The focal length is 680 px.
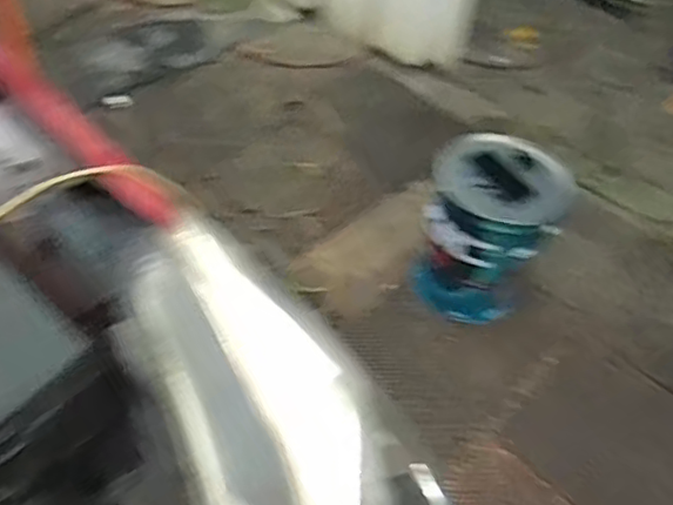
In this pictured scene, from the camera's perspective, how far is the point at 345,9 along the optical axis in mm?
2420

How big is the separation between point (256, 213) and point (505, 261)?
757 mm

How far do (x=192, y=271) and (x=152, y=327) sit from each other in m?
0.049

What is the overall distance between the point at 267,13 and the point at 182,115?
586 mm

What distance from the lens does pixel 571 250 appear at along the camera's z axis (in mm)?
1819

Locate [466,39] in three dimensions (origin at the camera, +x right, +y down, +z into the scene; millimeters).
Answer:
(447, -733, 2408)

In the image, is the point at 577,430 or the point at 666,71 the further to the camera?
the point at 666,71

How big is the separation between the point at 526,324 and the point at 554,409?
0.733ft

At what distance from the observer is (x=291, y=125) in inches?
90.05

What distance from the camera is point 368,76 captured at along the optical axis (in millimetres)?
2492

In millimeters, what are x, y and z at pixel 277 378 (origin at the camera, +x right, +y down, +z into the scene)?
(-41, 87, 462)

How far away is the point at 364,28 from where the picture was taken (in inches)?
95.75

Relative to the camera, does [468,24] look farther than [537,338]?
Yes

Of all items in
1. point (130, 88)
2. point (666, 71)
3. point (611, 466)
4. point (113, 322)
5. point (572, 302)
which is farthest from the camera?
point (666, 71)

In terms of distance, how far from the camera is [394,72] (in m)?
2.463

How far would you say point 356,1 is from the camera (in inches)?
93.45

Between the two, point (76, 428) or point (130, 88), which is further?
point (130, 88)

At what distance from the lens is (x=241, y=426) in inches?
17.57

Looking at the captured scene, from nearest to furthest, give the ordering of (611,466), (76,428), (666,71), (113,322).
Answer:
1. (113,322)
2. (76,428)
3. (611,466)
4. (666,71)

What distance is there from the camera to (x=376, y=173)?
230.6 cm

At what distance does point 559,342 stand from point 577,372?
90 mm

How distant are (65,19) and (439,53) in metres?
1.290

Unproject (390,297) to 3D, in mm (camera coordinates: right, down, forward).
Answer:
(137, 118, 1752)
